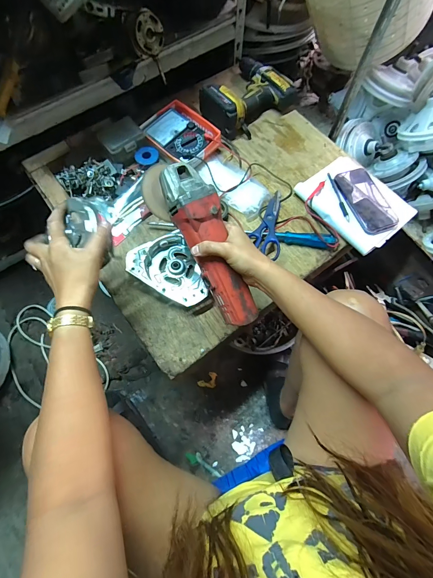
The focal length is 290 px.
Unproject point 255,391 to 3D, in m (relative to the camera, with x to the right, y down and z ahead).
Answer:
(0.111, 0.292, 0.821)

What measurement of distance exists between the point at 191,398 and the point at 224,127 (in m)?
0.724

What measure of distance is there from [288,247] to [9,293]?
894 mm

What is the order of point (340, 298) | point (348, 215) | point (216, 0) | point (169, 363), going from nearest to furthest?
point (340, 298) < point (169, 363) < point (348, 215) < point (216, 0)

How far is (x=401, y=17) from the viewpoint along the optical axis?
629mm

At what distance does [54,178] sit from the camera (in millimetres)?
640

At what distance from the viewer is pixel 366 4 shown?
0.597 metres

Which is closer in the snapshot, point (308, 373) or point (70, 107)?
point (308, 373)

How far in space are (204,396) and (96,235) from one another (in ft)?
1.888

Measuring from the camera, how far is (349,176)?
0.667m

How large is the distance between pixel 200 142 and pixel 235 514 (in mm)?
684

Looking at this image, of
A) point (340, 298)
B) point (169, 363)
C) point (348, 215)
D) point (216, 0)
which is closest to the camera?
point (340, 298)

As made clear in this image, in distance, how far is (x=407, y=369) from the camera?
33.0cm

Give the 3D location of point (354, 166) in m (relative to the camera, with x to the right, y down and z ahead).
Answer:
(0.327, -0.289, 0.685)

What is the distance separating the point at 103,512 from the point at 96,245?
11.79 inches

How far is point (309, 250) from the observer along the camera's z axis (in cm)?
62.1

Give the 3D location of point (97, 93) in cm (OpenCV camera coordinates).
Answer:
(-27.8, -45.5, 67.3)

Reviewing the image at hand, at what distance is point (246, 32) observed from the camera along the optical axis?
33.52 inches

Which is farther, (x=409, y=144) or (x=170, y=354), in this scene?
(x=409, y=144)

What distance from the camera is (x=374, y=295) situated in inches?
31.83

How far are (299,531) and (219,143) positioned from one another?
70.2 centimetres

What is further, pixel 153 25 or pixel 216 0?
pixel 216 0

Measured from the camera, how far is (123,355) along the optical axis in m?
0.854
